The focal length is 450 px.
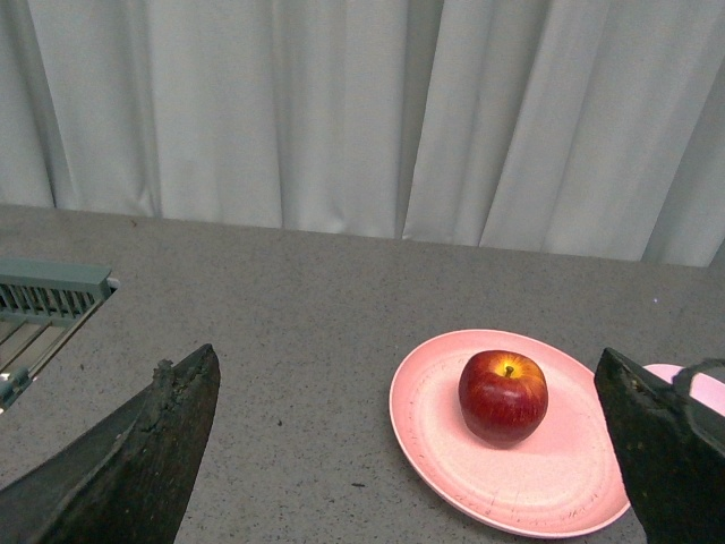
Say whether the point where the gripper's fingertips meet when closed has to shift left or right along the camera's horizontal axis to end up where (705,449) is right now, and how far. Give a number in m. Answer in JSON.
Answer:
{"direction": "right", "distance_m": 0.044}

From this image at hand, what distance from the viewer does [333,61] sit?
61.3cm

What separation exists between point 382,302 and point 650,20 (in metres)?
0.48

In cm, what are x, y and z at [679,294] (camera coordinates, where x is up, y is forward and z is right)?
(-2.2, 66.5, 47.2)

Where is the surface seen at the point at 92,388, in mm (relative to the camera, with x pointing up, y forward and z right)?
(-111, 457, -274)

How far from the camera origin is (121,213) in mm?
779

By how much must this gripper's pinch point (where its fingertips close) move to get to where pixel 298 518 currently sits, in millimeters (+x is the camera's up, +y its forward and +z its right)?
(-170, 252, -60)

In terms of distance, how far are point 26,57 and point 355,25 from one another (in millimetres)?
489

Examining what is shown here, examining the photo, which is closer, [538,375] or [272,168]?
[538,375]

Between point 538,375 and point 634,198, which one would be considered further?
point 634,198

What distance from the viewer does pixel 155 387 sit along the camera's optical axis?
0.08 metres

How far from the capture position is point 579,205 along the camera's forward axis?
2.294 feet

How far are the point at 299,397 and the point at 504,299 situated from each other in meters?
0.32

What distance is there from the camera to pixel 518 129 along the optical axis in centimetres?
61.9

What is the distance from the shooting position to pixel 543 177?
2.173 feet

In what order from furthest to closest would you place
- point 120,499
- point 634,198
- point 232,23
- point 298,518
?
point 634,198, point 232,23, point 298,518, point 120,499

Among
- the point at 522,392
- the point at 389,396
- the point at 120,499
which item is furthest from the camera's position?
the point at 389,396

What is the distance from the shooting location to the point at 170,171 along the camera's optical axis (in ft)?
2.39

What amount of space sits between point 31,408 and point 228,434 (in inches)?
7.77

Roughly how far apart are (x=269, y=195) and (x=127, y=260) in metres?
0.23

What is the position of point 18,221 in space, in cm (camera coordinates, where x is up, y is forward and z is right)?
(9.5, 73.7, -56.5)

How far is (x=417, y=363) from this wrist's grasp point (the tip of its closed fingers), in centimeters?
38.2

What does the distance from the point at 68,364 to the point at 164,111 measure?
0.39 meters

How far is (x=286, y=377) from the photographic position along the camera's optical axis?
1.570ft

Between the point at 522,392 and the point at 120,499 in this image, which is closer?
the point at 120,499

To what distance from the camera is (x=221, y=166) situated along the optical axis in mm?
713

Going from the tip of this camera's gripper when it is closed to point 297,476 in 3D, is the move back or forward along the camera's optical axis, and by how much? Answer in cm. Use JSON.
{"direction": "forward", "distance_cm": 28.2}
